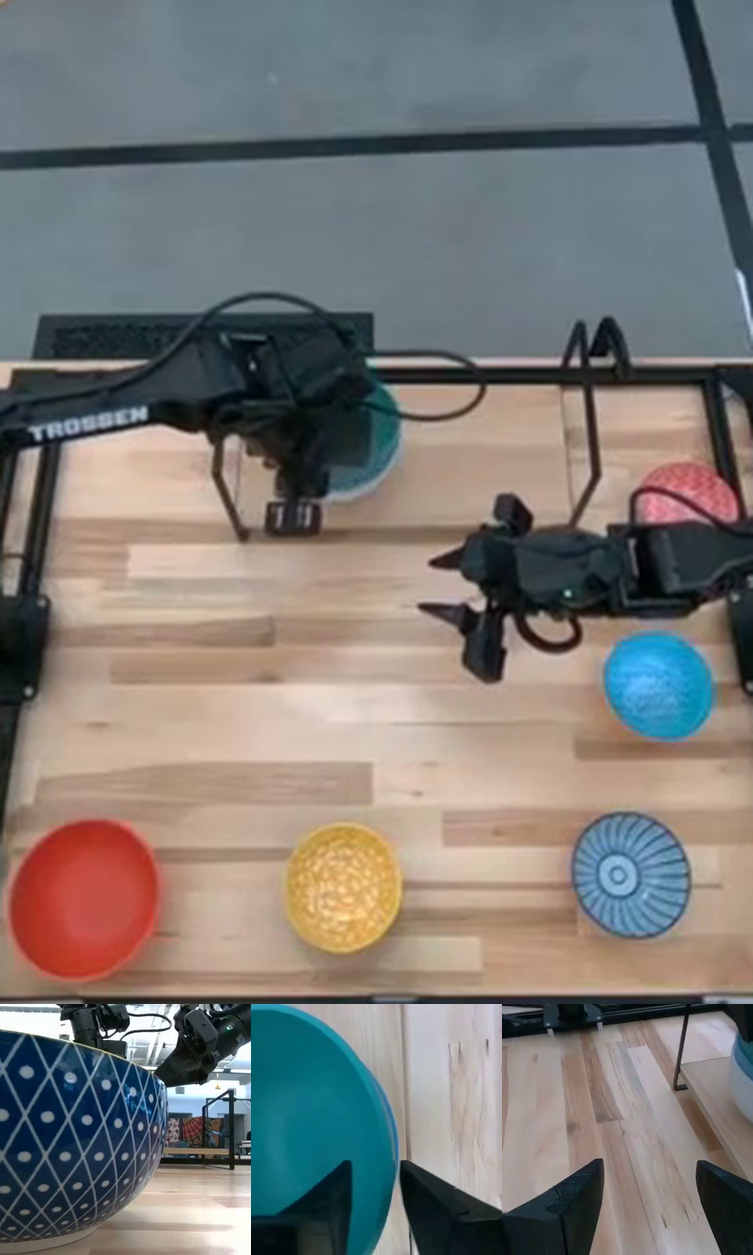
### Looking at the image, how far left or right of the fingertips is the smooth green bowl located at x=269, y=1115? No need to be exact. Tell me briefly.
Just about 3 inches left.

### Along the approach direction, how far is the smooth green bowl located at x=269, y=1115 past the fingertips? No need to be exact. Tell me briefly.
The smooth green bowl located at x=269, y=1115 is 3 inches ahead.

